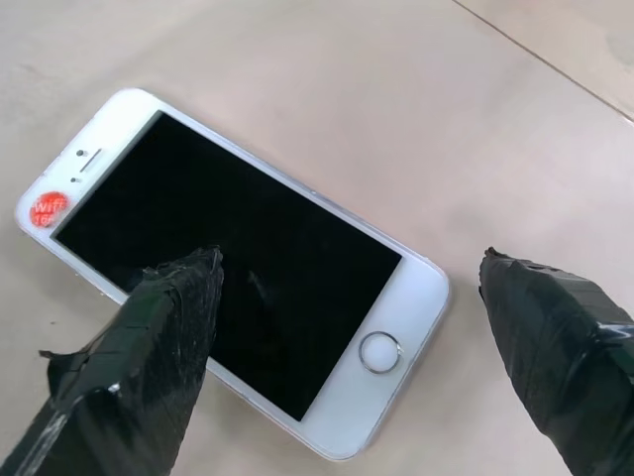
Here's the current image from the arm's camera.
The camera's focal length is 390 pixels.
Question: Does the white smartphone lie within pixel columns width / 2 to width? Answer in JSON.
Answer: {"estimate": "no"}

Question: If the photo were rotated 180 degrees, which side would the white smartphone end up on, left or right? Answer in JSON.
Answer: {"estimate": "right"}

